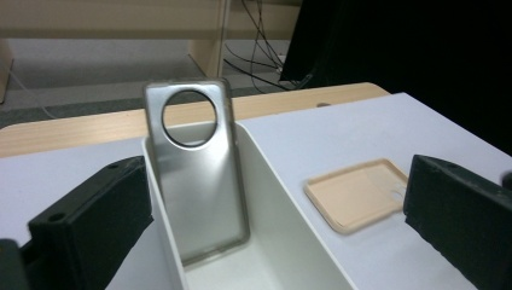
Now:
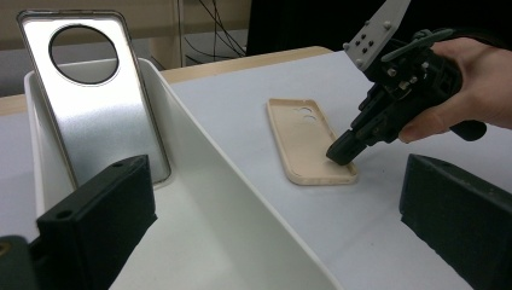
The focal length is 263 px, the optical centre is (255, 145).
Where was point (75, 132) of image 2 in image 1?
[173, 192]
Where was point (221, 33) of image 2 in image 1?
[261, 41]
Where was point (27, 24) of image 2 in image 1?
[149, 92]
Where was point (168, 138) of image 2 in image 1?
[251, 201]
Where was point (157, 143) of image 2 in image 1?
[240, 203]
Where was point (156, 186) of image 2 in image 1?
[234, 247]
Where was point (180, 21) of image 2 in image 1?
[224, 26]
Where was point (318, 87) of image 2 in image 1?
[376, 138]
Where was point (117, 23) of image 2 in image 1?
[220, 88]
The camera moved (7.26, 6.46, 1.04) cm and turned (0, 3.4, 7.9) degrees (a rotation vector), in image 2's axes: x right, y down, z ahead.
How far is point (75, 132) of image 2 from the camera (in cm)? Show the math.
Match in image 1: (173, 192)
Lens distortion: small
With the camera's turn undone = (173, 192) rotated by (0, -3.4, -7.9) degrees = (163, 205)
Parallax in x = 163 - 75 = 88 px
Pixels from centre = 163 - 255 = -92 px
Depth = (focal length · move right - pixels from centre · move ahead) / parallax = (263 · 7.26 - (-92) · 1.04) / 88 = (1909.38 - (-95.68)) / 88 = 2005.06 / 88 = 22.8 cm
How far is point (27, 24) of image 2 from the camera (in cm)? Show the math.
Match in image 1: (149, 92)
Lens distortion: small
With the camera's turn undone = (149, 92) rotated by (0, -3.4, -7.9) degrees = (124, 107)
Parallax in x = 124 - 27 = 97 px
Pixels from centre = 124 - 255 = -131 px
Depth = (focal length · move right - pixels from centre · move ahead) / parallax = (263 · 7.26 - (-131) · 1.04) / 97 = (1909.38 - (-136.24)) / 97 = 2045.62 / 97 = 21.1 cm
